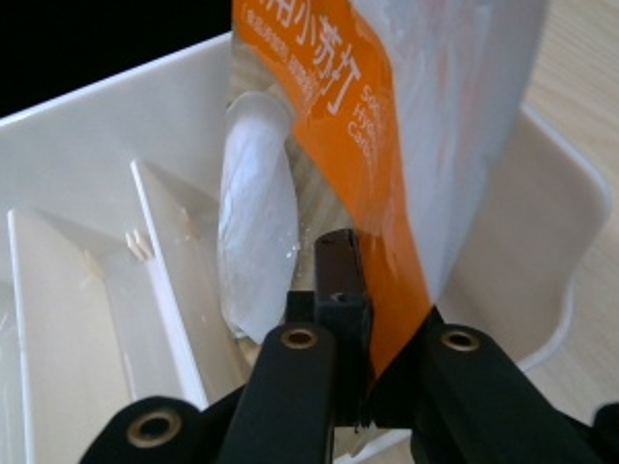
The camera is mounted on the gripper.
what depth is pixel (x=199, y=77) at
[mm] around 172mm
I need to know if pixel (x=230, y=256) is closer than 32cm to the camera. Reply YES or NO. YES
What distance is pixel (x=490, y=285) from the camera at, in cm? around 18.4cm
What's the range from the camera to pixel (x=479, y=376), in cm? around 6.2cm
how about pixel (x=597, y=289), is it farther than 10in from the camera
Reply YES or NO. NO
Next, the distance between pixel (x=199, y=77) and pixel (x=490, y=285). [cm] around 14.3cm
